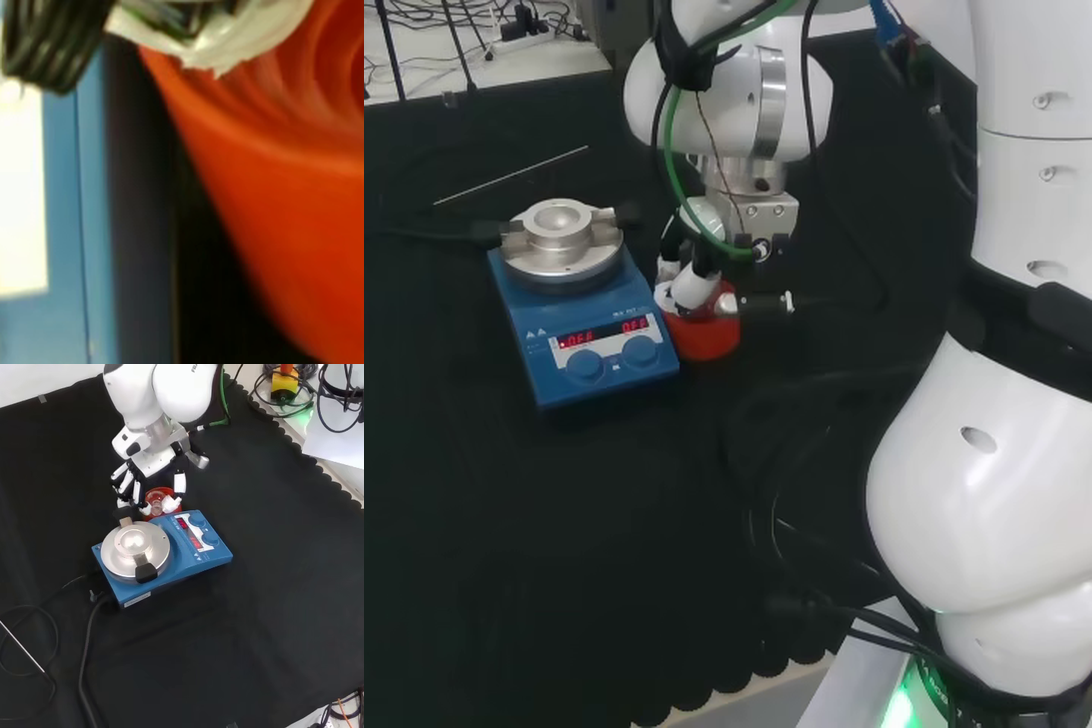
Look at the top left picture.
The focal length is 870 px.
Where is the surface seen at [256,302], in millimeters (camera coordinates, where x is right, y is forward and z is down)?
(12, 140, 20)

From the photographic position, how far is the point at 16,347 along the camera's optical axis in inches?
4.30

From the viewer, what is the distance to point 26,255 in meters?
0.11

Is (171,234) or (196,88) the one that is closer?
(196,88)

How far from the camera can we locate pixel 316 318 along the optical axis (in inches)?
4.74

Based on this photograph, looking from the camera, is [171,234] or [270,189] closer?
[270,189]

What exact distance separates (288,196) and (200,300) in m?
0.05

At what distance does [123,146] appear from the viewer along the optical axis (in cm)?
11.8

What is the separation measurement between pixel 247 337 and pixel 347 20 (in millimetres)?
53

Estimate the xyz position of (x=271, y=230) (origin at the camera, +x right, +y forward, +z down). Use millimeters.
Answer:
(11, 110, 6)

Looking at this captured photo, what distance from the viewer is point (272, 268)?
0.389ft

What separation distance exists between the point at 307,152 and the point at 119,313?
0.03 m

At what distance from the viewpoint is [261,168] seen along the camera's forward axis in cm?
10.1

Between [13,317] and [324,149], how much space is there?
44 millimetres

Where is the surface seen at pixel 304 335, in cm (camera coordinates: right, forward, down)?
(1.8, 12.8, 2.3)

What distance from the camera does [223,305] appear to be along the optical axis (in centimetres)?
14.8

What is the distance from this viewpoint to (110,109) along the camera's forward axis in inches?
4.60

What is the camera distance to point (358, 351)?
0.12 metres

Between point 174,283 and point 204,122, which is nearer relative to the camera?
point 204,122

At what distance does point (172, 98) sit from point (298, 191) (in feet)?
0.07
